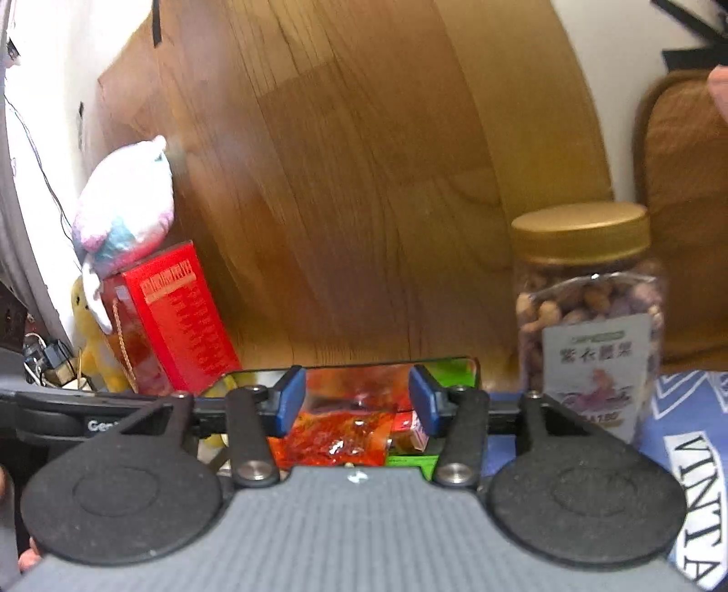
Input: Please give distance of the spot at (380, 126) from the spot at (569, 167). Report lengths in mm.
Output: 145 millimeters
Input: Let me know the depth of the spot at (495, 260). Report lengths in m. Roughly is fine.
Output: 0.25 meters
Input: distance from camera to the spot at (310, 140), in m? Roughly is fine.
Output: 0.27 meters
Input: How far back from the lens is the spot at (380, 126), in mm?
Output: 238 millimeters
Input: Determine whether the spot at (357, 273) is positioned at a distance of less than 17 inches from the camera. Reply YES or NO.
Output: YES
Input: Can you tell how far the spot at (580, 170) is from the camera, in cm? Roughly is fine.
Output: 19 centimeters
